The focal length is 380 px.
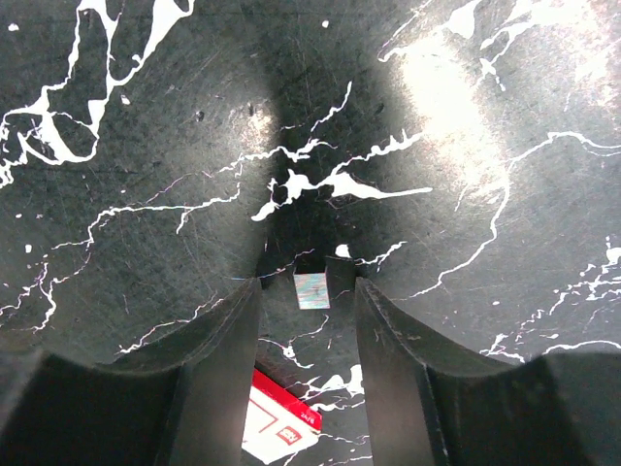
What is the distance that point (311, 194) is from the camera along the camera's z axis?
13.6 centimetres

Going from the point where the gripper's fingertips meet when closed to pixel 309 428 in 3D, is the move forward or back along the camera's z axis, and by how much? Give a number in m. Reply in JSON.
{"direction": "forward", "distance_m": 0.029}

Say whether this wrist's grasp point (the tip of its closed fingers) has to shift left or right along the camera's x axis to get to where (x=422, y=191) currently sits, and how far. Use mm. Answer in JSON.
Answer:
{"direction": "right", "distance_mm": 40}

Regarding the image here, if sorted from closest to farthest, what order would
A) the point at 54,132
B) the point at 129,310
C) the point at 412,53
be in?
1. the point at 412,53
2. the point at 54,132
3. the point at 129,310

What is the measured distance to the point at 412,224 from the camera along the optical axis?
13.7cm

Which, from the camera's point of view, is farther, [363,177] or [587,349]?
[587,349]

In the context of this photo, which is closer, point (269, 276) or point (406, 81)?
point (406, 81)

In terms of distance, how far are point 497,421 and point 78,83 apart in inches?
5.86

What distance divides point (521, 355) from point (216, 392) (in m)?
0.136

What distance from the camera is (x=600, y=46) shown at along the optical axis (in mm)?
107

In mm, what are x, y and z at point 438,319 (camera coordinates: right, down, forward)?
(52, 34, 155)

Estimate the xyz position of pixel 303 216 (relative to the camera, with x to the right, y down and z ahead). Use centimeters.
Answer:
(-0.3, -0.8, 14.0)

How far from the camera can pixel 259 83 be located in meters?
0.121

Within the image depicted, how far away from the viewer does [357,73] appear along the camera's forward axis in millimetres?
116

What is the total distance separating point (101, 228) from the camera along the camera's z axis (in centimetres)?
15.2

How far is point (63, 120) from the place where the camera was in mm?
133

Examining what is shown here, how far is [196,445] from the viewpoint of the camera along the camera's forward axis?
6.8 cm

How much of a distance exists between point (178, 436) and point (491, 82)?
0.121 m

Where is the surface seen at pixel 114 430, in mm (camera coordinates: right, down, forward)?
(-24, 24, 46)

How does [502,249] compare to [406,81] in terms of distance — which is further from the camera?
[502,249]

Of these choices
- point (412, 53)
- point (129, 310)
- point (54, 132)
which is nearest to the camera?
point (412, 53)

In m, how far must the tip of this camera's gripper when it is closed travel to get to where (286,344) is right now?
0.036

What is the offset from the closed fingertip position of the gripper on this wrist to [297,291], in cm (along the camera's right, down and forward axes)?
(-0.4, 0.3, 0.7)

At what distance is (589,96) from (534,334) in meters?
0.092

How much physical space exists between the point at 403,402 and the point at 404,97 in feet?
0.291

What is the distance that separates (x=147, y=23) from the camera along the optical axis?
116 millimetres

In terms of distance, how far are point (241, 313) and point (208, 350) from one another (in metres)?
0.028
